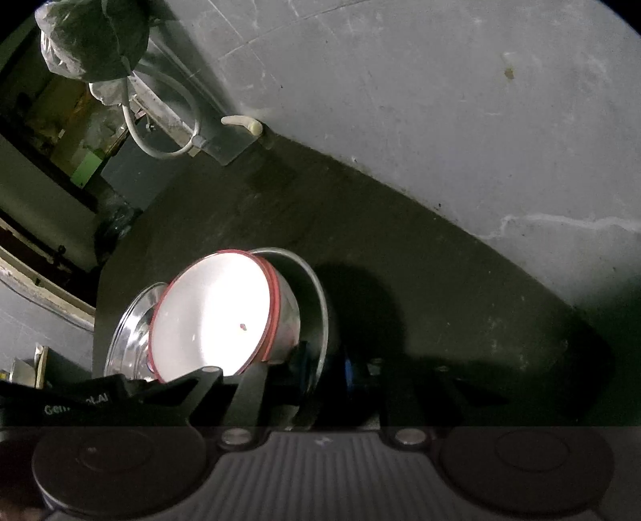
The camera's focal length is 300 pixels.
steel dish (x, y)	(317, 297)
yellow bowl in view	no
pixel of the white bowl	(208, 317)
